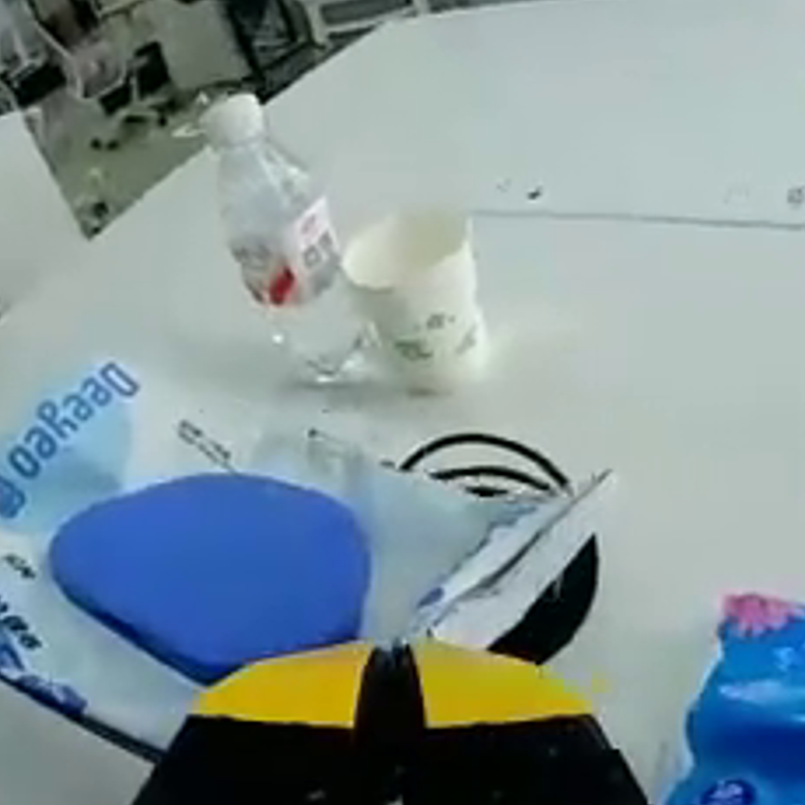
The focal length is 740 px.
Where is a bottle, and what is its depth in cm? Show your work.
Pixel: (278, 222)
Edge pixels: (231, 254), (331, 221)
Size in the image = sqrt((331 - 231)**2 + (254 - 221)**2) = 105 px
True size ~ 6.0 cm
Depth = focal length * true size / size in the image = 740 * 6.0 / 105 = 42.3 cm
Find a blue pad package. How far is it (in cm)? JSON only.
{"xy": [222, 572], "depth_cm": 19.4}
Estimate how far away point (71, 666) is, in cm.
18.5
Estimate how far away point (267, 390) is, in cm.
48.1
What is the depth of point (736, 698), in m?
0.188
